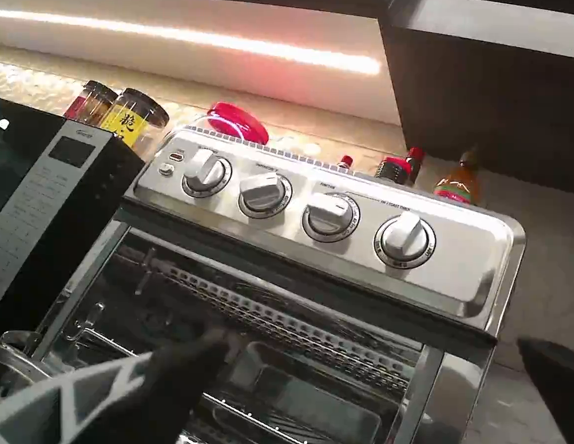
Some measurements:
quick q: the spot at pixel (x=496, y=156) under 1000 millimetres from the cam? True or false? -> True.
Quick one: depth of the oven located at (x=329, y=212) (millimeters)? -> 411 millimetres.
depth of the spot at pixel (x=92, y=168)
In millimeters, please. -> 537 millimetres.
